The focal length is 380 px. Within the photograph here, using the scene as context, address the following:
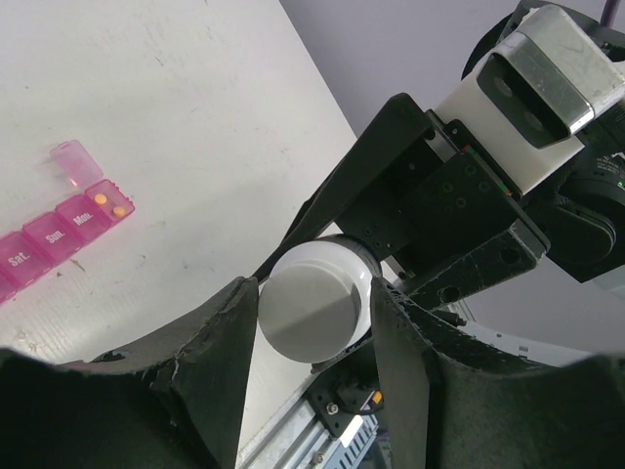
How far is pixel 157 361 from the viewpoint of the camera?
6.8 centimetres

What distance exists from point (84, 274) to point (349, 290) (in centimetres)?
28.9

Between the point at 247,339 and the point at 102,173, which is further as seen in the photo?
the point at 102,173

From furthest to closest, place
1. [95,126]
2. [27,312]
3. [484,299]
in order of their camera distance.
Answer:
[484,299], [95,126], [27,312]

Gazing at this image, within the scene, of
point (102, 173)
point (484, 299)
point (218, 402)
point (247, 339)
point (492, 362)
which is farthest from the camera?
point (484, 299)

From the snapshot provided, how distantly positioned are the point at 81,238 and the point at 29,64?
18.3 cm

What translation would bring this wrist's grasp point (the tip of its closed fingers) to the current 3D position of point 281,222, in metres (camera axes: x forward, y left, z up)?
(0.352, 0.041, 0.039)

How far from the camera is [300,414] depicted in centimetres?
43.6

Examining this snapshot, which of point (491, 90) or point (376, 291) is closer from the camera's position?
point (376, 291)

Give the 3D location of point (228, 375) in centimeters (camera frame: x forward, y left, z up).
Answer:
(10.0, 2.2, -3.6)

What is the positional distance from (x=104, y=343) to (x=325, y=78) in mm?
580

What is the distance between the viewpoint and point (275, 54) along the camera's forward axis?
600 mm

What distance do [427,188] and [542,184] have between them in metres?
0.083

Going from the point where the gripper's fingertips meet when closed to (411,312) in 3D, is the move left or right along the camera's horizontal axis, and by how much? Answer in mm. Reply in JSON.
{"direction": "right", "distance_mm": 27}

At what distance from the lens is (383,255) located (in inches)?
9.00

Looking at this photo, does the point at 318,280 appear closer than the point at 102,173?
Yes

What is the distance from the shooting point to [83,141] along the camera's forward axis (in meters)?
0.369

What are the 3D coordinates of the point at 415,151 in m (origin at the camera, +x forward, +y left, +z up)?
(0.200, -0.054, 0.045)

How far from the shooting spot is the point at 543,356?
37.0cm

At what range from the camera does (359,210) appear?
22.1cm

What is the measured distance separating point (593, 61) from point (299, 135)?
18.63 inches

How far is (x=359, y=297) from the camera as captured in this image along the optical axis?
5.71 inches

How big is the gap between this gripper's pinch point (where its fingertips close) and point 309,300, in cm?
0.7

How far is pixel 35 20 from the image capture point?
0.376 metres

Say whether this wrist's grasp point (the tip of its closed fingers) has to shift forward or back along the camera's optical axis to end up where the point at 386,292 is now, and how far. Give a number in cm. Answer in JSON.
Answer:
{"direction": "back", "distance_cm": 2.9}

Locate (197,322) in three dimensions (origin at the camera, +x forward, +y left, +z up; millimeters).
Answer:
(94, 28, -21)

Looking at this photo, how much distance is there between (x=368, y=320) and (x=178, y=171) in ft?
1.117
